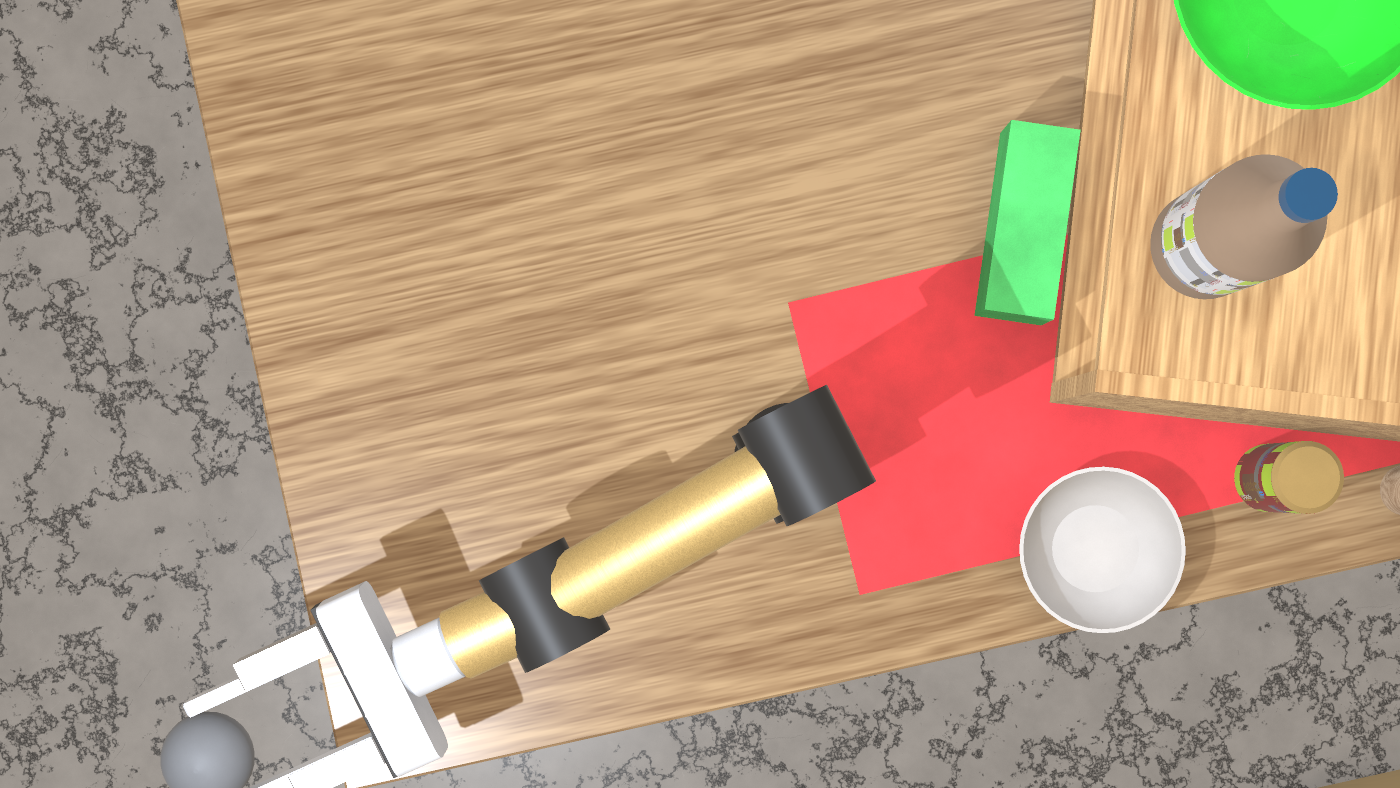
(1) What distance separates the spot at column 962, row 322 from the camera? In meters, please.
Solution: Around 1.95 metres
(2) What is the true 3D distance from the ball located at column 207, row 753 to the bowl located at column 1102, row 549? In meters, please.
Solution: Around 0.70 metres
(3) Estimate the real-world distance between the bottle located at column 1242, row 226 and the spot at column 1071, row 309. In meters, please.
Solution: Around 0.43 metres
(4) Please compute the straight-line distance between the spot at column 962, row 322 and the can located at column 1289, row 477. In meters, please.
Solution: Around 0.29 metres
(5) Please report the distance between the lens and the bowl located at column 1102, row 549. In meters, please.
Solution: Around 1.93 metres
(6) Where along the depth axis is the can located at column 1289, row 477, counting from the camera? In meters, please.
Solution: Around 1.81 metres
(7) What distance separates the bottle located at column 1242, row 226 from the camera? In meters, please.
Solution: Around 1.50 metres
